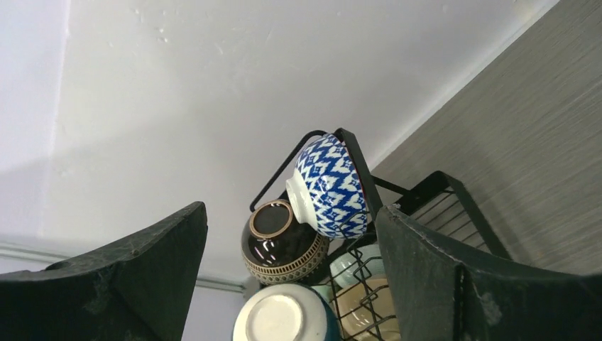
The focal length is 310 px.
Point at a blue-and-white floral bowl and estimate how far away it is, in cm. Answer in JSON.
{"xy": [324, 192], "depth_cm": 28.5}
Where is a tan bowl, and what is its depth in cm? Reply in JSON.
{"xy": [356, 322], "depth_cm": 42.0}
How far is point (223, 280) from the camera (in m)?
1.047
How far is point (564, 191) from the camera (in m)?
0.361
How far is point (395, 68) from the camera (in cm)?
52.2
